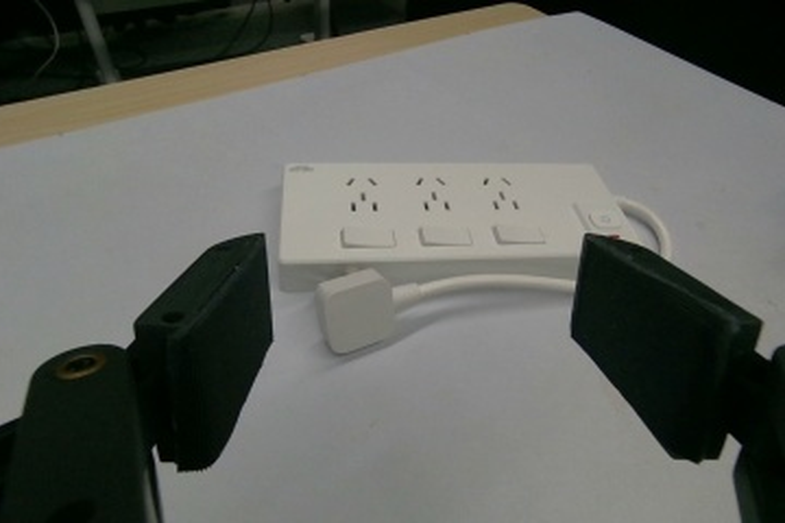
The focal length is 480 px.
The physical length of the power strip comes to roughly 207mm.
